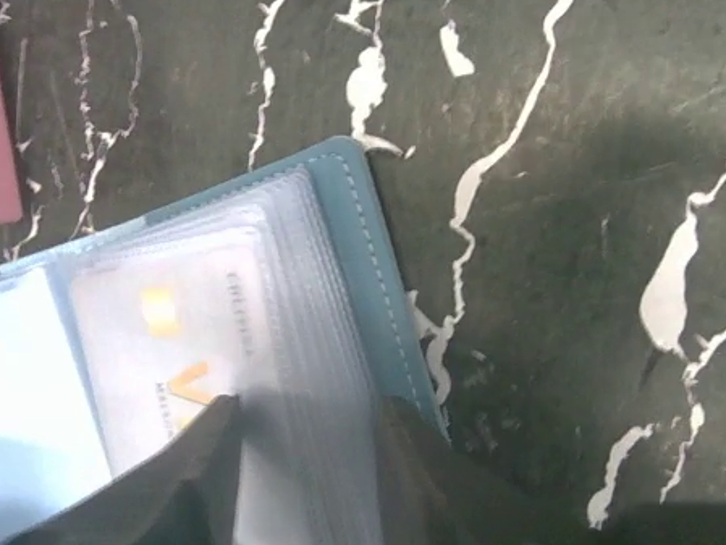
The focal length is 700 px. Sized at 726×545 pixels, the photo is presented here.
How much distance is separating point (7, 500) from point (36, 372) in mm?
40

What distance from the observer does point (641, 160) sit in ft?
0.46

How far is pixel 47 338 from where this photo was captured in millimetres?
170

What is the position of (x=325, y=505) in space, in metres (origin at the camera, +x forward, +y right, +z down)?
(0.151, -0.008, 0.051)

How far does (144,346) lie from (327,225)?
50mm

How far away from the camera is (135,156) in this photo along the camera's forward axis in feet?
0.57

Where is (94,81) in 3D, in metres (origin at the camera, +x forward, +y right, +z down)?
(0.174, -0.067, -0.048)

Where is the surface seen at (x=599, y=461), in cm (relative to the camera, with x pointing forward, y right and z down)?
(14.9, 5.0, 4.0)

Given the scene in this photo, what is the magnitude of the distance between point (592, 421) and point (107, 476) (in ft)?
0.38

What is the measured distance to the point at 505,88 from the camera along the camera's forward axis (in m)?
0.15

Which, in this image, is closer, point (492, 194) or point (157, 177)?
point (492, 194)

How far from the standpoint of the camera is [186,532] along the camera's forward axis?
0.07 metres

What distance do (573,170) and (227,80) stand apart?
0.262 ft

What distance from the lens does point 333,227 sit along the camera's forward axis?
155 millimetres

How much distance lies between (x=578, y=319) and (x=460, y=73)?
56 millimetres

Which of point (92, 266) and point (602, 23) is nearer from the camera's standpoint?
point (602, 23)

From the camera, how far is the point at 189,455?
102 mm

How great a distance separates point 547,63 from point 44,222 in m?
0.13

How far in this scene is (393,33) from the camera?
15.2cm

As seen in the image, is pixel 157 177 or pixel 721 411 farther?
pixel 157 177

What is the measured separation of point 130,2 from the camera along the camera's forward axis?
0.555 ft
